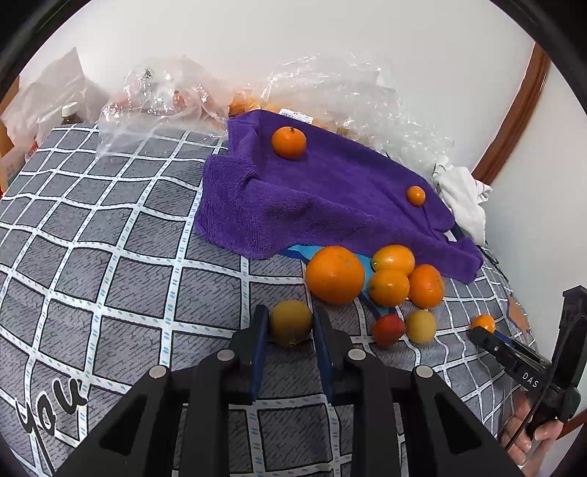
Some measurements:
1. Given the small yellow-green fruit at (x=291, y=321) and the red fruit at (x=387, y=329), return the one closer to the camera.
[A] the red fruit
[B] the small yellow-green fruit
B
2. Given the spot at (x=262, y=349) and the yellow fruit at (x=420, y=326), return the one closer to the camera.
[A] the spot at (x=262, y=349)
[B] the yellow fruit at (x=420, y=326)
A
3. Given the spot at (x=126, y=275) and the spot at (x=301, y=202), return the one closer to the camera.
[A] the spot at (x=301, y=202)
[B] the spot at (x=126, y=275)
B
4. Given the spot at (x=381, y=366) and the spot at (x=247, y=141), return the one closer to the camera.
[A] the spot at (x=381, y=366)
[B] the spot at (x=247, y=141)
A
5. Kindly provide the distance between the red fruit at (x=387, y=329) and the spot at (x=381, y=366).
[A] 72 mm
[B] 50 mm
A
